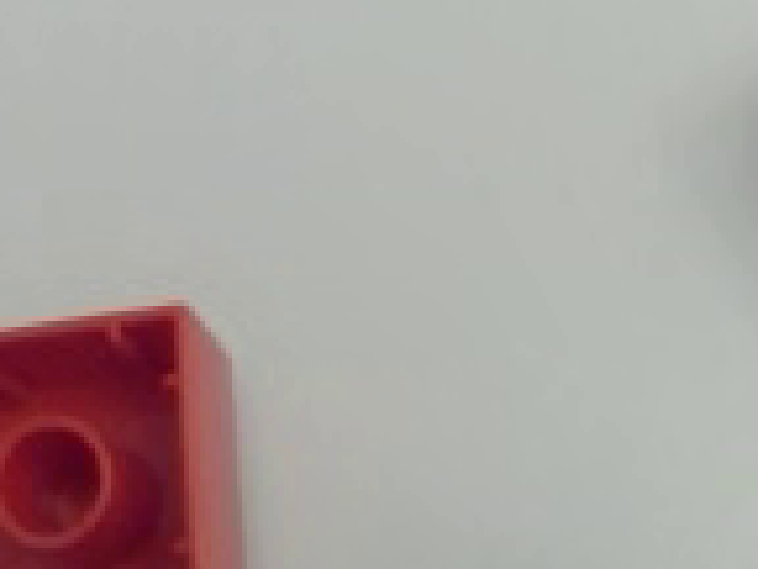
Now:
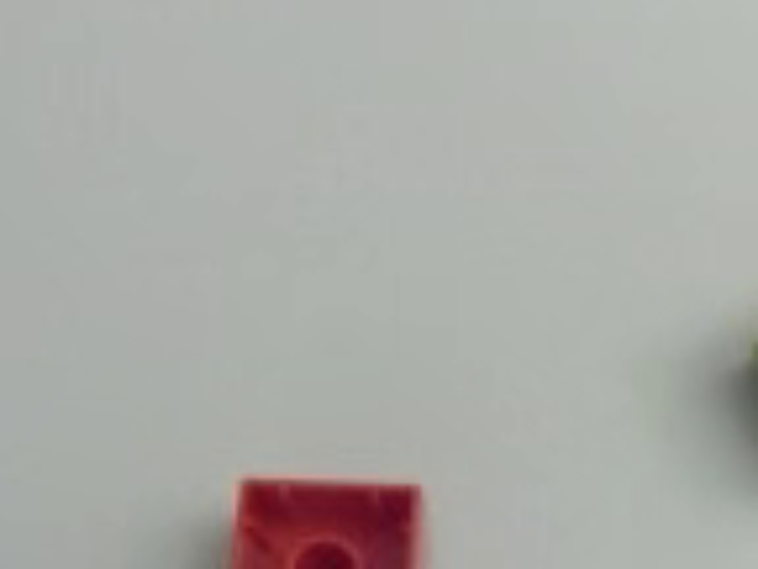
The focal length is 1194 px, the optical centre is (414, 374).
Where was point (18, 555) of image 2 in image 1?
out of view
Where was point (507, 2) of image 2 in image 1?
out of view
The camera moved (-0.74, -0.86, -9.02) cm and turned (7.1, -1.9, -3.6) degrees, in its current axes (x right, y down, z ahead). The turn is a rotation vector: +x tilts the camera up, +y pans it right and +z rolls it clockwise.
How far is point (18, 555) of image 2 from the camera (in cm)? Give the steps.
Same point in image 1: out of view, so can't triangulate
Depth by eye ≈ 22.8 cm
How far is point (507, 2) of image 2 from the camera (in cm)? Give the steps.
Same point in image 1: out of view, so can't triangulate
Depth by eye ≈ 26.8 cm
